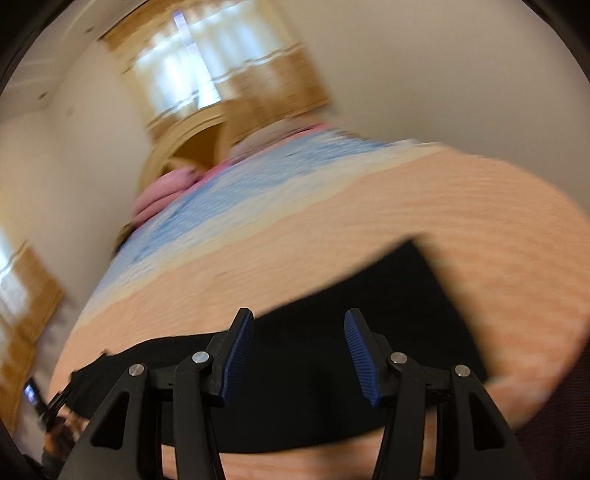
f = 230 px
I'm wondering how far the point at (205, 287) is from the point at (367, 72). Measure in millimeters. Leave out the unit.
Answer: 2039
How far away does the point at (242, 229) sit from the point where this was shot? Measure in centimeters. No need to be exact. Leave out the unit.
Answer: 50
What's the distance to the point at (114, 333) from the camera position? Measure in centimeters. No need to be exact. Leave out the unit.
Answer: 41
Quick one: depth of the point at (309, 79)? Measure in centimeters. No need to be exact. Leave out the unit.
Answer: 141
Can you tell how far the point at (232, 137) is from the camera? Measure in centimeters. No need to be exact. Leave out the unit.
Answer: 160
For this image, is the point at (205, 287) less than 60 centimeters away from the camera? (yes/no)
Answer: yes
